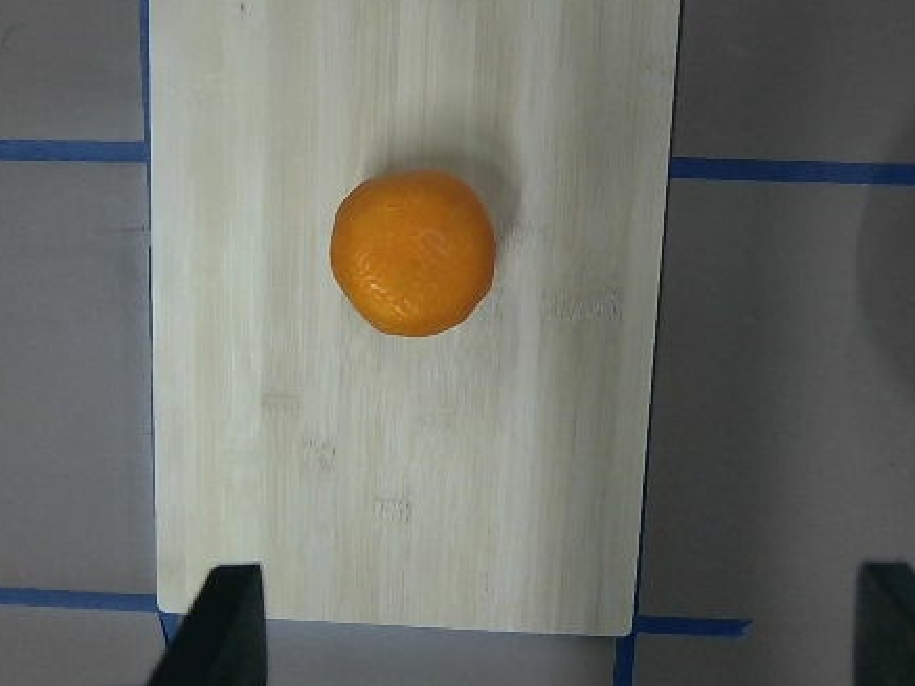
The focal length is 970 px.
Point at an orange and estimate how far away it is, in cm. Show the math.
Location: (409, 252)
Endpoints: (329, 253), (497, 253)
Size in pixels = 497 - 329 = 168 px
Actual size: about 6.9 cm
Distance from the camera = focal length * actual size / size in pixels = 970 * 6.9 / 168 = 39.8 cm
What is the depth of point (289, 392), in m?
0.472
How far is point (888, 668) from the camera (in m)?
0.134
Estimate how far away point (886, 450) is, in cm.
48.3
